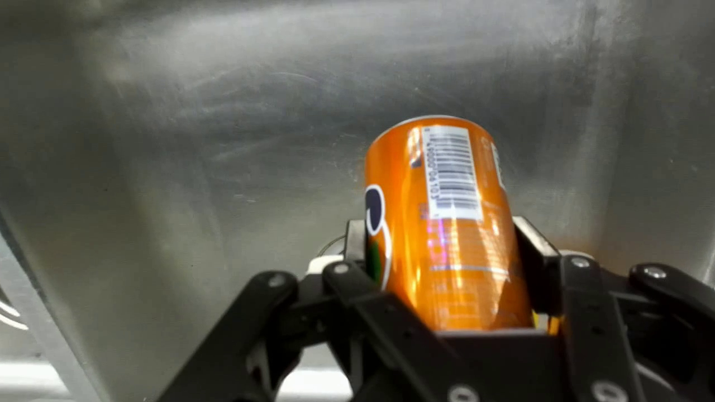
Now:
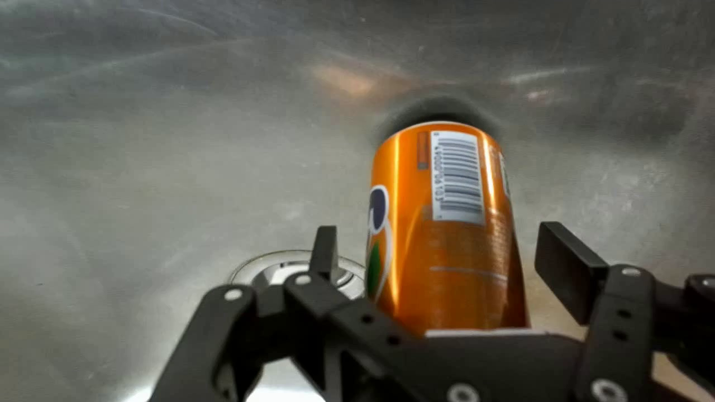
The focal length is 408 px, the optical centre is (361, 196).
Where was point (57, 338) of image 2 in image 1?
[194, 317]
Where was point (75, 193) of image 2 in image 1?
[225, 192]
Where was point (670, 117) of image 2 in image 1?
[586, 98]
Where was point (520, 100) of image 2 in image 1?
[492, 99]
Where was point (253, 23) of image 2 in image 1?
[336, 72]
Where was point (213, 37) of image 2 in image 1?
[315, 83]
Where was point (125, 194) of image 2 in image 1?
[255, 191]
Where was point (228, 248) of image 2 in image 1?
[316, 231]
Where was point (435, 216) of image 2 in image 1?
moved
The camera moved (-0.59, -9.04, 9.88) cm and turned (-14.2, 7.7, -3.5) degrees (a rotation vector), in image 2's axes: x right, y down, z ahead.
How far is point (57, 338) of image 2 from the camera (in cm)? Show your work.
In image 1: (194, 317)
Lens distortion: small
Without the rotation = (194, 317) rotated by (14.2, -7.7, 3.5) degrees = (130, 205)
Disparity in y = 205 - 338 = -133 px
Pixels from centre = 205 - 196 = 9 px
Depth = (focal length * move down - pixels from centre * move ahead) / disparity = (408 * (-9.04) - 9 * 9.88) / (-133) = (-3688.32 - 88.92) / (-133) = -3777.24 / (-133) = 28.4 cm
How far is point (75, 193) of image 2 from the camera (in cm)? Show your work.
In image 1: (225, 192)
Lens distortion: small
Without the rotation = (225, 192) rotated by (14.2, -7.7, 3.5) degrees = (158, 74)
Disparity in y = 74 - 193 = -119 px
Pixels from centre = 74 - 196 = -122 px
Depth = (focal length * move down - pixels from centre * move ahead) / disparity = (408 * (-9.04) - (-122) * 9.88) / (-119) = (-3688.32 - (-1205.36)) / (-119) = -2482.96 / (-119) = 20.9 cm
